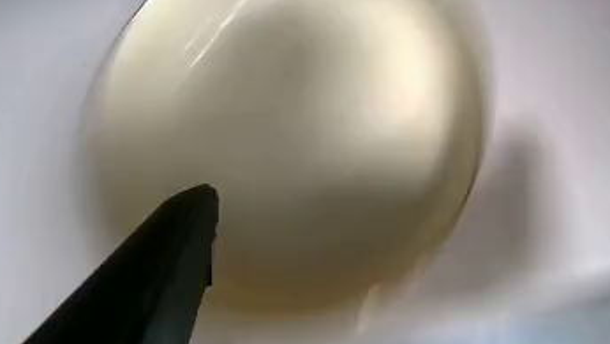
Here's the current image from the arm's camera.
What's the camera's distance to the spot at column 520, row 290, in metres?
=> about 0.196 metres
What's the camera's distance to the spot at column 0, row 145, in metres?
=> about 0.301 metres
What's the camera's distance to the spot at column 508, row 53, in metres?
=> about 0.219 metres
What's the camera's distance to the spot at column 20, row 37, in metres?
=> about 0.315 metres
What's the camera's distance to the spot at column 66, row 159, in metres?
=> about 0.285 metres
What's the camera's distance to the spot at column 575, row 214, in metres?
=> about 0.196 metres
